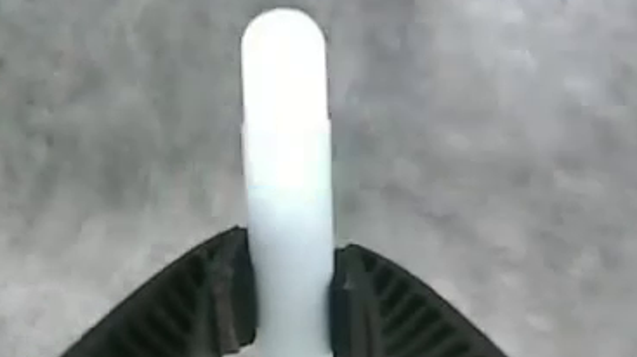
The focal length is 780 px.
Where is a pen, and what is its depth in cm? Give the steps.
Position in the image: (283, 136)
Edges: (256, 279), (333, 278)
Apparent size = √((333 - 256)² + (279 - 278)²) = 77 px
Physical size ≈ 1.2 cm
Distance from the camera = focal length · physical size / apparent size = 780 · 1.2 / 77 = 12.2 cm
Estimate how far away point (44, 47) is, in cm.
13.8
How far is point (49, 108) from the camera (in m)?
0.14
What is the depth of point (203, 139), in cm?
14.5
